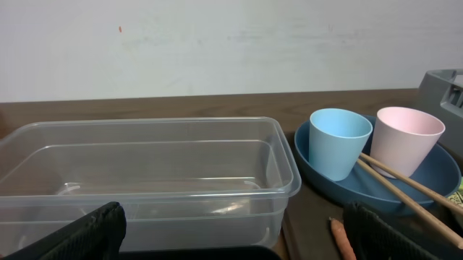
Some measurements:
The left-right offset of the bowl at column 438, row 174 with respect to the end effector is 262 mm right.
For the TCP to aim directly at the carrot, the required in-plane correction is 113 mm right and 136 mm down.
The pink cup lies to the gripper's right.
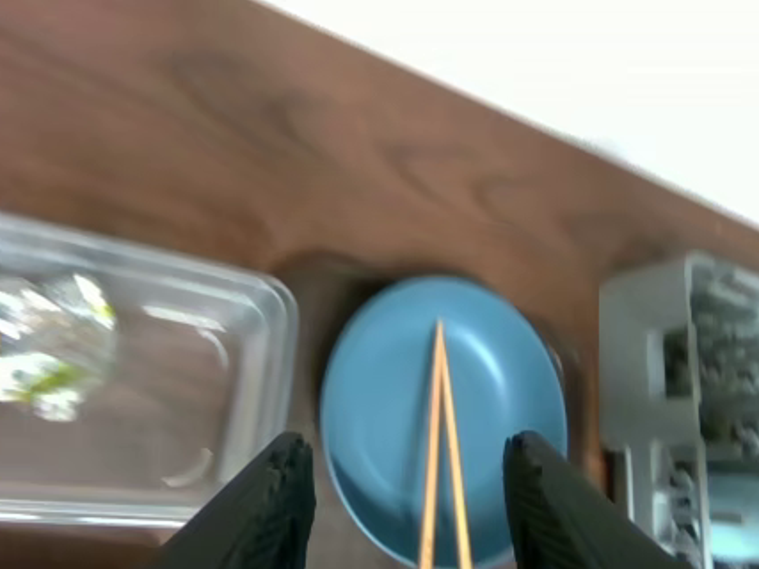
The left-right offset of the blue plate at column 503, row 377 with respect to the end effector is 82 mm right.
